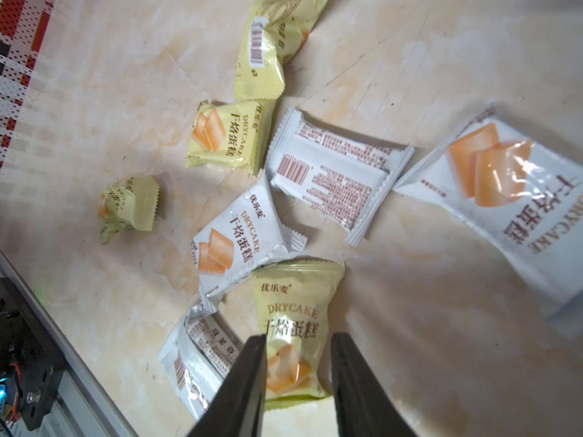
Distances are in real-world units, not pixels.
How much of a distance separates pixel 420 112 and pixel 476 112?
2.6 cm

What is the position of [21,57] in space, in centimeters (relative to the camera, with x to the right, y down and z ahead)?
(-48.1, -26.8, 43.9)

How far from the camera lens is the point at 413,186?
11.6 cm

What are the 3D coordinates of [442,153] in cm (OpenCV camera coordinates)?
(6.9, -2.8, 11.0)

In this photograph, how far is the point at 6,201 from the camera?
38.4 cm

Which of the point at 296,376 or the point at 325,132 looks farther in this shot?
the point at 325,132

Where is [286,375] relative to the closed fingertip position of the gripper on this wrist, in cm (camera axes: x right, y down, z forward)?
(-0.5, 2.2, 2.5)

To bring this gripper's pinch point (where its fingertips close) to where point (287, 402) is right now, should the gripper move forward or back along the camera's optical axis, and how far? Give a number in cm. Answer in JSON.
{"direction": "forward", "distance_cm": 3.3}

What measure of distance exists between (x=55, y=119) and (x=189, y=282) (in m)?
0.343

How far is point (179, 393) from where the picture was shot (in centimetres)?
15.9

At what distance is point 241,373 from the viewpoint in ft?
0.240

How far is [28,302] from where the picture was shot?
30.6cm

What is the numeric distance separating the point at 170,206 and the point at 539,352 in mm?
247

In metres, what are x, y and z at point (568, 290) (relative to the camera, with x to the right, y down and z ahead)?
(0.102, 0.025, 0.089)

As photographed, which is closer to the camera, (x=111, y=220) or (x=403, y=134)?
(x=403, y=134)

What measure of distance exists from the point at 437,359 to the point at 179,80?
0.926 ft

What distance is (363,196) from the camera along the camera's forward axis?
0.418 ft

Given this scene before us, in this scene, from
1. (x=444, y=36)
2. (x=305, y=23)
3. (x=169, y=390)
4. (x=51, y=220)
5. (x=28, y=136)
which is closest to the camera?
(x=444, y=36)

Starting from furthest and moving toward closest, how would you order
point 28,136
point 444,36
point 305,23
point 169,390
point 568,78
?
point 28,136 → point 169,390 → point 305,23 → point 444,36 → point 568,78

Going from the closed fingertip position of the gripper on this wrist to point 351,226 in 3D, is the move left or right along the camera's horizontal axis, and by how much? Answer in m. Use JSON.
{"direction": "right", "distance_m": 0.030}

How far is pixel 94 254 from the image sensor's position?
259 mm

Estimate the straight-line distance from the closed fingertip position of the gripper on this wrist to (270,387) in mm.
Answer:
41

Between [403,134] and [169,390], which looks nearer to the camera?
[403,134]

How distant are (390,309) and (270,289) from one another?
0.212ft

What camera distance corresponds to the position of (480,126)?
103 mm

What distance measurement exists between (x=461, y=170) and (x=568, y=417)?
10.0 centimetres

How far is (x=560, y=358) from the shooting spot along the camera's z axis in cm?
9.9
